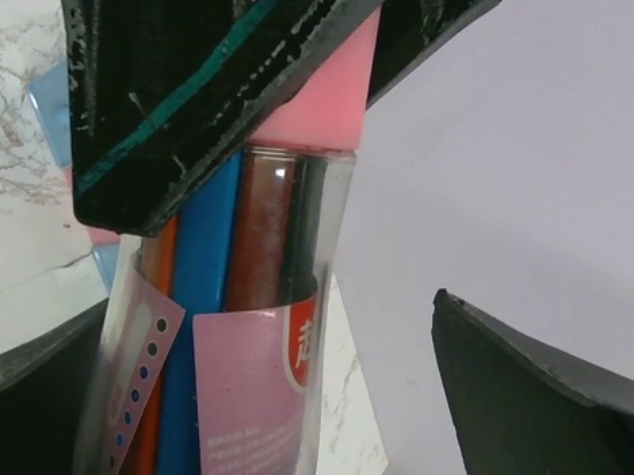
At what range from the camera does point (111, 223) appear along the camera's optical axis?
0.08 metres

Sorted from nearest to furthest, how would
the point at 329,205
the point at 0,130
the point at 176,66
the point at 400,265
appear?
1. the point at 176,66
2. the point at 329,205
3. the point at 0,130
4. the point at 400,265

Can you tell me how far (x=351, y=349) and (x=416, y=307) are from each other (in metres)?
0.13

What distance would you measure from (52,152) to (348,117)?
1.366 ft

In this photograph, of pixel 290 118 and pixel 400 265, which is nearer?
pixel 290 118

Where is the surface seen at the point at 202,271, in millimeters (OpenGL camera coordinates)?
(-18, -5, -84)

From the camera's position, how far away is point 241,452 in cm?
9.0

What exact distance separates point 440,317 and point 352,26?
0.09 m

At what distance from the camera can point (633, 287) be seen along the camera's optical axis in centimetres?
60.8

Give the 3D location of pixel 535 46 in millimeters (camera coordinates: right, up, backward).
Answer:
(233, 204, -572)

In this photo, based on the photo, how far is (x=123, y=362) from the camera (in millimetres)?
91

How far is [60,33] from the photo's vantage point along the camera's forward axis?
1.476 feet

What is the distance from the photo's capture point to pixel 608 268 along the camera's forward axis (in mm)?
613

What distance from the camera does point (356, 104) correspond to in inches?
3.52

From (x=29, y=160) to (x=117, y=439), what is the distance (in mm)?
393

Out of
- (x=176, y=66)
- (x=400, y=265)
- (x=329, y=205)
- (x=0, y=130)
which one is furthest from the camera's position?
(x=400, y=265)

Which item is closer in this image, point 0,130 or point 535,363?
point 535,363

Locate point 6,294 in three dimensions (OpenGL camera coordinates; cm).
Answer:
(-23.7, -4.4, -38.9)

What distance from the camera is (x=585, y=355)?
65.9 centimetres

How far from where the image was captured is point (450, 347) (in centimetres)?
13.6

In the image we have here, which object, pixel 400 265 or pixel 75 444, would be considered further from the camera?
pixel 400 265

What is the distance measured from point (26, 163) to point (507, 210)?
518mm
